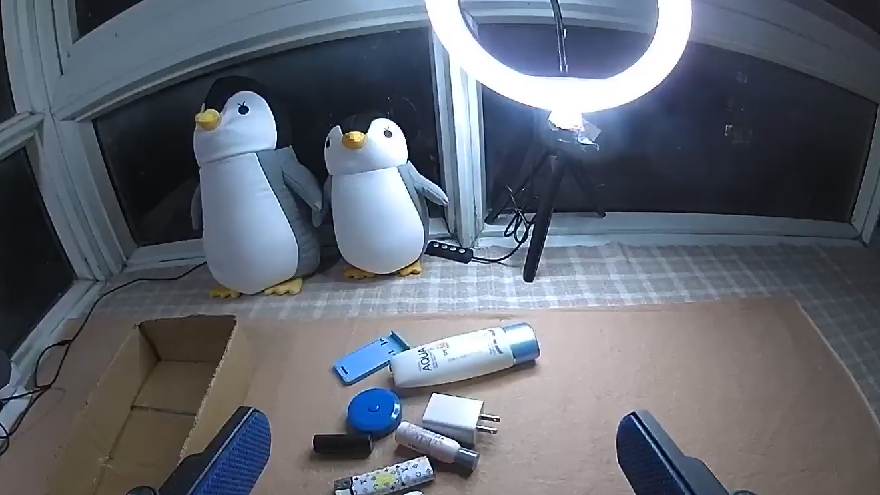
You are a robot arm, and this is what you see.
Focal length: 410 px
Query: What's the real length of the white plug adapter, longest dimension?
Options: 17 mm | 63 mm | 33 mm
Result: 63 mm
Query: how far between the large plush penguin at (260, 240) and the cardboard box at (178, 378)
Options: 940 mm | 202 mm | 563 mm | 338 mm
Result: 202 mm
Query: The cardboard box or the white plug adapter: which one is nearer the camera?
Options: the white plug adapter | the cardboard box
Result: the white plug adapter
